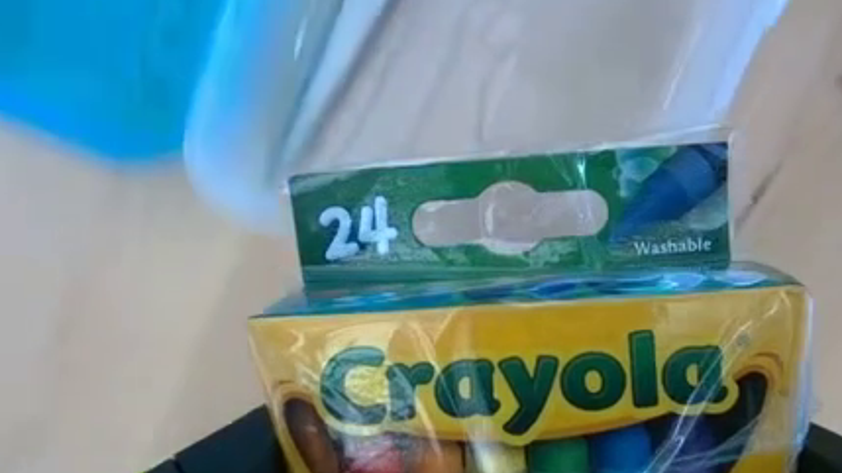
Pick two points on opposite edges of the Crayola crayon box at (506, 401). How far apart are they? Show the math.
Real span ≈ 6.7 cm
Edge pixels: (269, 401), (805, 401)
Apparent span = 805 − 269 = 536 px
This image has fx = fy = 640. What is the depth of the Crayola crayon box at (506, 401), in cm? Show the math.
Distance = focal length × real span ÷ apparent span = 640 × 6.7 ÷ 536 = 8.0 cm
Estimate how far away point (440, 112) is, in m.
0.203
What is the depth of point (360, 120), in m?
0.205
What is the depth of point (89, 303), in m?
0.224
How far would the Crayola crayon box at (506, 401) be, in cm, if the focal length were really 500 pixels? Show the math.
Distance = focal length × real span ÷ apparent span = 500 × 6.7 ÷ 536 = 6.2 cm
